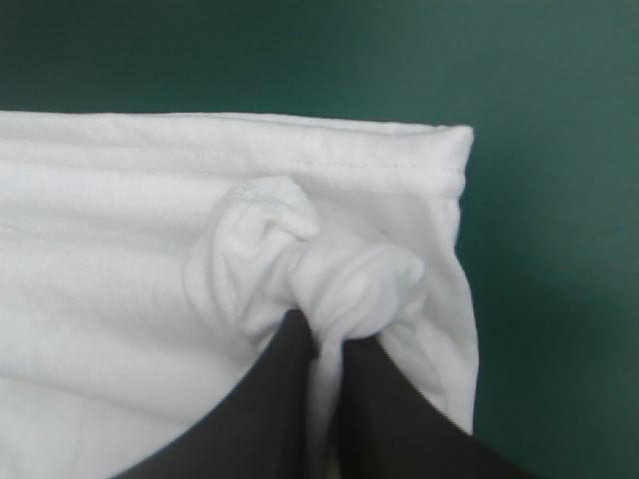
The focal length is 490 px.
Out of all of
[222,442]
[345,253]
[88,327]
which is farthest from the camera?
[88,327]

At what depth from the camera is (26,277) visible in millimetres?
158

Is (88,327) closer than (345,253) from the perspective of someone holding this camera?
No

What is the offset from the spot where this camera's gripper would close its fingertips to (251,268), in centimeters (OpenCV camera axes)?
(-1.9, -1.8, 0.8)

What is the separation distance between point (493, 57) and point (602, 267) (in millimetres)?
66

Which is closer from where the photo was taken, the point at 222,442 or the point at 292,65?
the point at 222,442

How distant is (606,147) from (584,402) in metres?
0.072

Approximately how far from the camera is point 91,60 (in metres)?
0.179

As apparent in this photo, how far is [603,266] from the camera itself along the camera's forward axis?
5.38 inches

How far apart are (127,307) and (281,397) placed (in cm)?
8.6

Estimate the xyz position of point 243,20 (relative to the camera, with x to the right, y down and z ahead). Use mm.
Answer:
(-24, -63, 161)

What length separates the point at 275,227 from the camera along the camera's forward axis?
0.132 meters

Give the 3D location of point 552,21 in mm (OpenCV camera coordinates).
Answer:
(64, -53, 135)

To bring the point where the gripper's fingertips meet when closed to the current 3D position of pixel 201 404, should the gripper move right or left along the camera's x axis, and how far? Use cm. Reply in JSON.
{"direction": "left", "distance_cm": 3.6}

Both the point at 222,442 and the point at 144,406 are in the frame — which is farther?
the point at 144,406

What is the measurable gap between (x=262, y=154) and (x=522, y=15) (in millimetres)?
82

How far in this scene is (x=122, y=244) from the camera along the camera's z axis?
154 mm

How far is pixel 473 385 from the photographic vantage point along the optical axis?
13.5 centimetres

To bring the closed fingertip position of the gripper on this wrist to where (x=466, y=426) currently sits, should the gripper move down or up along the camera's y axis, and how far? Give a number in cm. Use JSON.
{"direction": "down", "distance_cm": 2.5}

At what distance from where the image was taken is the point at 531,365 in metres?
0.144

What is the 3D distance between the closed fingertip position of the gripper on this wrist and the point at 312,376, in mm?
20

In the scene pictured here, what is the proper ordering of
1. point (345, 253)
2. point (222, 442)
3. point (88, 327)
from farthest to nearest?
point (88, 327) → point (345, 253) → point (222, 442)

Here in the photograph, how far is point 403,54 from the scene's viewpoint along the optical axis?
5.79 inches

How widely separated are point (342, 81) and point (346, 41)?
1.2cm

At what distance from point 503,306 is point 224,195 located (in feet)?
0.288

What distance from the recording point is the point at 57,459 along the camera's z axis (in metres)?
0.162

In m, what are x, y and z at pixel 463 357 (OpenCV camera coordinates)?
(0.040, 0.039, 0.135)
